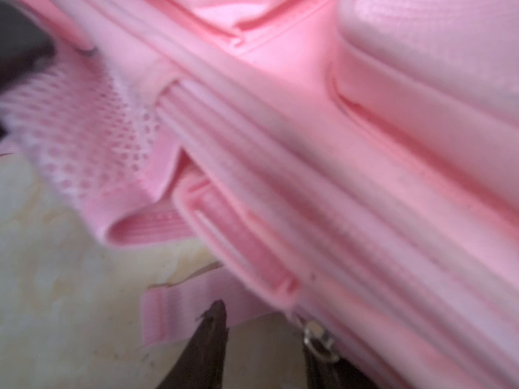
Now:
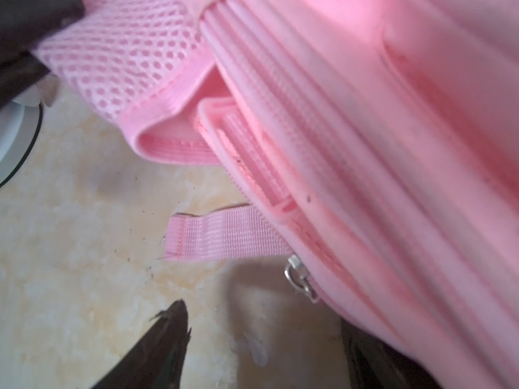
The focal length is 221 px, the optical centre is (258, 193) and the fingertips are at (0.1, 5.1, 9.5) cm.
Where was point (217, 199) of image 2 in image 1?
[201, 255]
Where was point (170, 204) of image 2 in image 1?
[155, 271]
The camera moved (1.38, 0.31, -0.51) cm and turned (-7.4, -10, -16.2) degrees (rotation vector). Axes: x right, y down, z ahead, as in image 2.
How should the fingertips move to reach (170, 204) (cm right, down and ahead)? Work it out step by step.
In image 1: (155, 271)
Lens distortion: small
With the camera's turn undone = (155, 271) rotated by (7.4, 10, 16.2) degrees = (189, 213)
Parallax in x = 189 − 170 = 19 px
Pixels from centre = 189 − 258 = -69 px
Depth = (focal length × move right − pixels from centre × move ahead) / parallax = (221 × 1.38 − (-69) × (-0.51)) / 19 = (304.98 − 35.19) / 19 = 269.79 / 19 = 14.2 cm
Right of the camera = (x − centre x) × depth / focal length = (170 − 258) × 14.2 / 221 = -5.7 cm
Down from the camera = (y − centre y) × depth / focal length = (204 − 193) × 14.2 / 221 = 0.7 cm
From the fingertips = (right, down, depth) − fingertips = (-5.7, 0.7, 14.2) − (0.1, 5.1, 9.5) = (-5.8, -4.4, 4.7) cm
Between the fingers? no
